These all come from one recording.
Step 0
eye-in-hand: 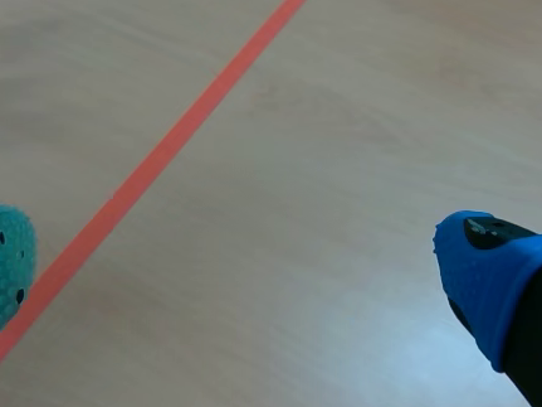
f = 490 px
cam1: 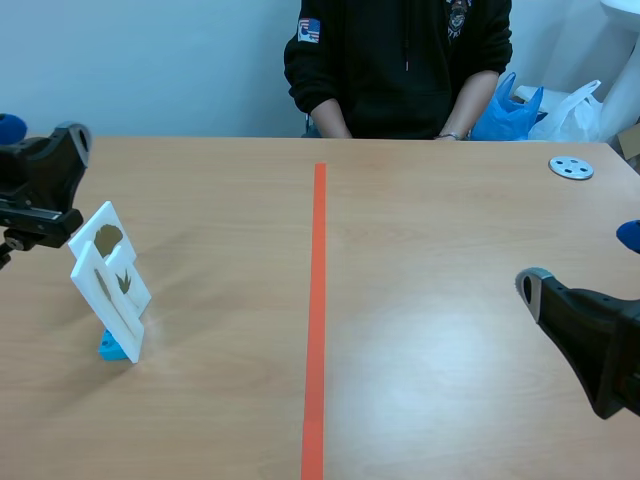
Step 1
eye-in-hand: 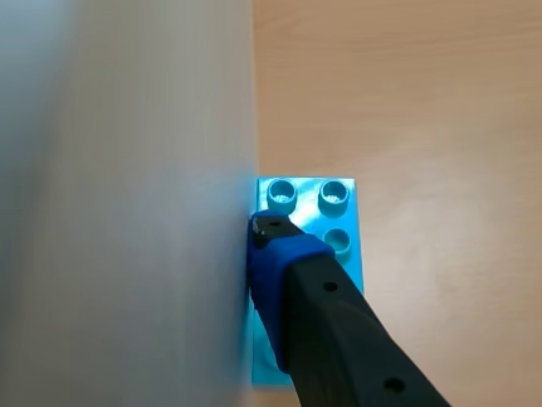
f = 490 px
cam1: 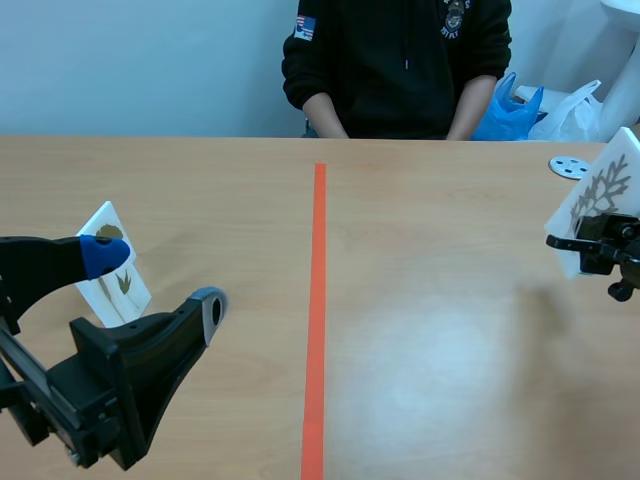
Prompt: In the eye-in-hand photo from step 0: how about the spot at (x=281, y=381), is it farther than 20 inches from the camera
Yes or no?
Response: no

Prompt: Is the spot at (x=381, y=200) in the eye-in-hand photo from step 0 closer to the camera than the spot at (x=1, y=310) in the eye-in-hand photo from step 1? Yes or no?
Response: no

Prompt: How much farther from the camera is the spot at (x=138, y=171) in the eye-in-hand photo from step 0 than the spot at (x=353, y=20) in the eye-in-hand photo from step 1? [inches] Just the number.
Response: 3.0

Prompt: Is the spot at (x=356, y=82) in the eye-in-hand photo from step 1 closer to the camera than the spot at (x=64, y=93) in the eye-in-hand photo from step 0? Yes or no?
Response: yes

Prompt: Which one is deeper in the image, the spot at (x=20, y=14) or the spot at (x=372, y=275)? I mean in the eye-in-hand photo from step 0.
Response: spot at (x=20, y=14)

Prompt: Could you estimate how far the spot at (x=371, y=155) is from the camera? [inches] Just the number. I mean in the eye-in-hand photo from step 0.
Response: 16.6

